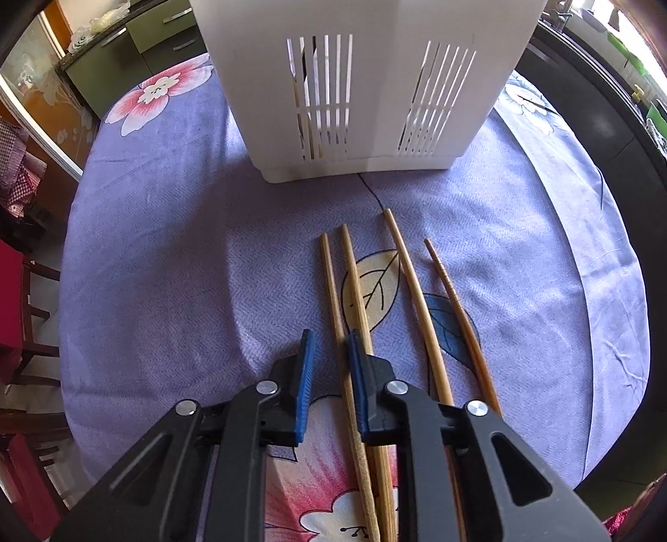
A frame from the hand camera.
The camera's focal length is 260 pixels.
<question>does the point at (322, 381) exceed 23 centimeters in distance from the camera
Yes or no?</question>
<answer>No.</answer>
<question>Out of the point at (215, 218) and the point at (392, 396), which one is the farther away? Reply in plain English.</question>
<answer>Comparing how far the point at (215, 218) and the point at (392, 396) are from the camera, the farther is the point at (215, 218).</answer>
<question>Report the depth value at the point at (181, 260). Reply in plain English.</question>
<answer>In this image, the depth of the point at (181, 260) is roughly 14.1 centimeters.</answer>
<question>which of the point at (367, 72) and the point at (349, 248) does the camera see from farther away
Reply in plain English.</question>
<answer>Given the point at (367, 72) and the point at (349, 248), the farther one from the lens is the point at (349, 248).</answer>
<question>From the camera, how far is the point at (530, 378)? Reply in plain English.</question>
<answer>The depth of the point at (530, 378) is 12.0 centimeters.</answer>
